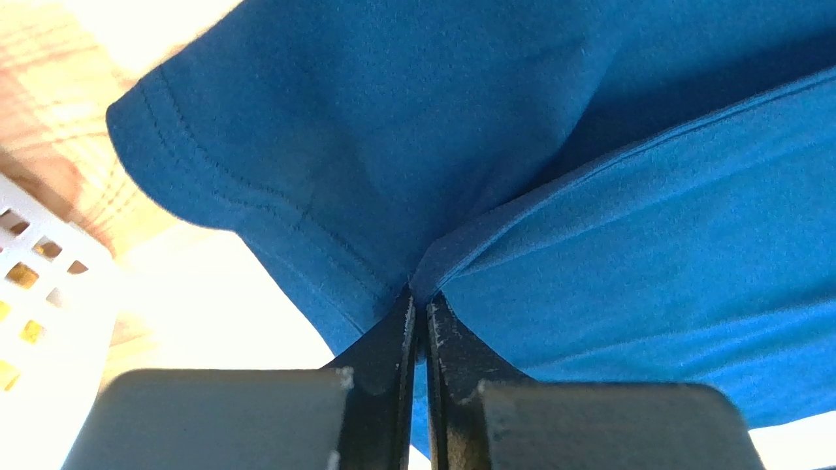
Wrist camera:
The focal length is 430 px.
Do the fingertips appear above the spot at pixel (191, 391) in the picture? Yes.
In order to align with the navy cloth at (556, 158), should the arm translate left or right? The answer is right.
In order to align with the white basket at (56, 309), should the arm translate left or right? The answer is left.
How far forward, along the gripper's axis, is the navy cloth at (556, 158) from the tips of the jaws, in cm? Roughly 2.5 cm.
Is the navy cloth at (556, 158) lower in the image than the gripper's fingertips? No.
